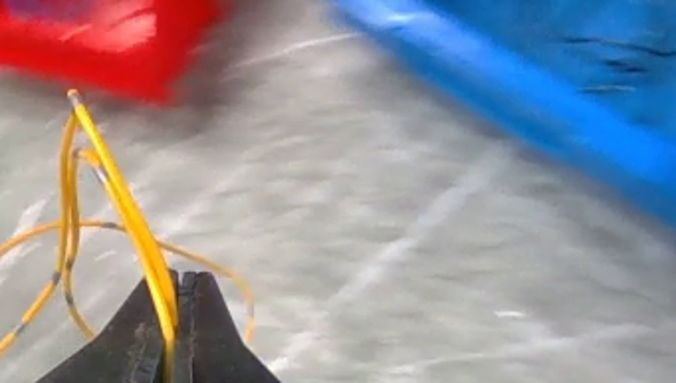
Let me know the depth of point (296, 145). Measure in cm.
38.1
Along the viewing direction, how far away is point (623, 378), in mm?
338
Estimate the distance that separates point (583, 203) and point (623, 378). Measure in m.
0.068
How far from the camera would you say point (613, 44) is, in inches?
14.6
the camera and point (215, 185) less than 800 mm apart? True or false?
true
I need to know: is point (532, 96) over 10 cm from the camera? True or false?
true
